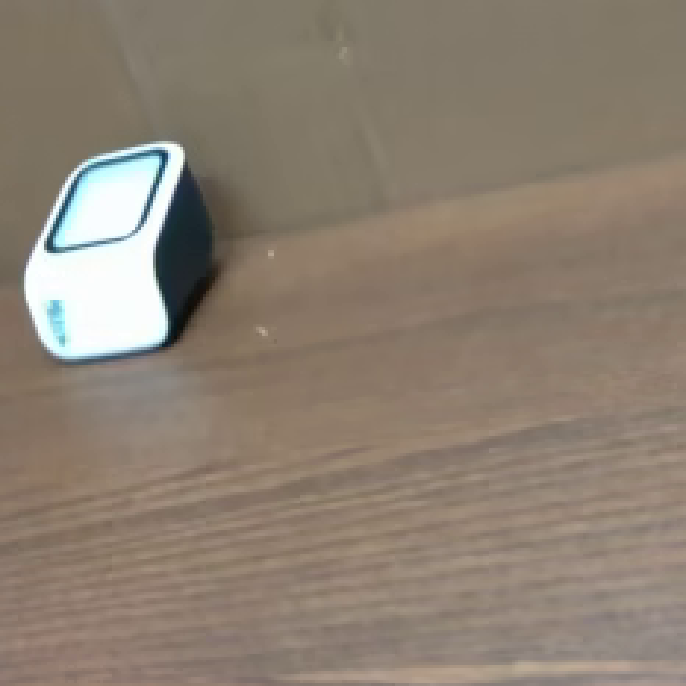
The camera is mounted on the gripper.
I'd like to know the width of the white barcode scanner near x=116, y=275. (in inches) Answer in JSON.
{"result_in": 4.6}
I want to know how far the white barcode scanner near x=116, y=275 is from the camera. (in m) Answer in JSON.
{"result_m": 0.555}
